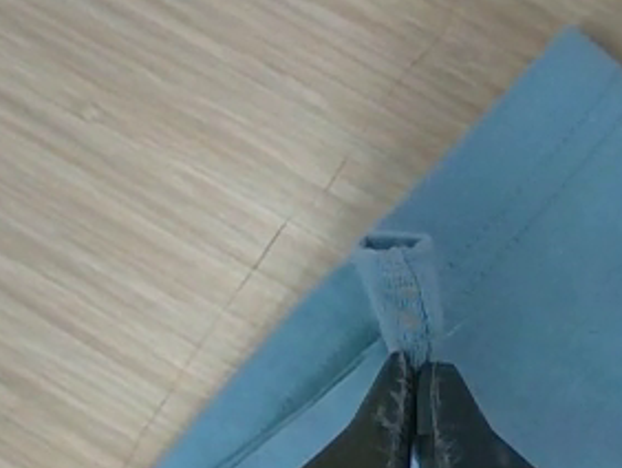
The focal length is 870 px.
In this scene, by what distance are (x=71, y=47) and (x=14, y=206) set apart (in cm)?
5.0

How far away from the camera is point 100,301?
0.263m

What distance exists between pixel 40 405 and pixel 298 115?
12.1cm

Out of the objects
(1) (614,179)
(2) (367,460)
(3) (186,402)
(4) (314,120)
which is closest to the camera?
(2) (367,460)

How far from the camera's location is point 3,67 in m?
0.261

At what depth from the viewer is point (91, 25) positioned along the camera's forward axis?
0.251 meters

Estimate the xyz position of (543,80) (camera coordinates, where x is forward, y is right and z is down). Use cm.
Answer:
(21.4, 5.9, -3.8)

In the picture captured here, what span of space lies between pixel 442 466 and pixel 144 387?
0.181m

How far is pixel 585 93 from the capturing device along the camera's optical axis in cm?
21.1

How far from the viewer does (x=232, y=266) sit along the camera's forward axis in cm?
24.9

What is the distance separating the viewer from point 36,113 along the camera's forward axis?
0.853ft

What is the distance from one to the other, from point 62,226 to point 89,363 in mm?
41

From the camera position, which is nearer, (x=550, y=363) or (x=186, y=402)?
(x=550, y=363)

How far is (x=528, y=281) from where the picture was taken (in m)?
0.221

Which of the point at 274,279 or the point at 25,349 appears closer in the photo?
the point at 274,279

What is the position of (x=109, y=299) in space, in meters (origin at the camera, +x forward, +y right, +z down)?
(0.262, -0.058, 0.019)

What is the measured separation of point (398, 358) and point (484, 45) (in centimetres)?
10.4

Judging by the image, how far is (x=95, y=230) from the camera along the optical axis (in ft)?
0.853

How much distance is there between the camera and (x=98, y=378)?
0.878ft

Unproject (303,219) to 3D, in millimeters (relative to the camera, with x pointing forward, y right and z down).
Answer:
(240, -1, -4)

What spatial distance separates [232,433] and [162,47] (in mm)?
111

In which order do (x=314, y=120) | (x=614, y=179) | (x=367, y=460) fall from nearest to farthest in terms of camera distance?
1. (x=367, y=460)
2. (x=614, y=179)
3. (x=314, y=120)

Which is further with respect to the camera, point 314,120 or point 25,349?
point 25,349
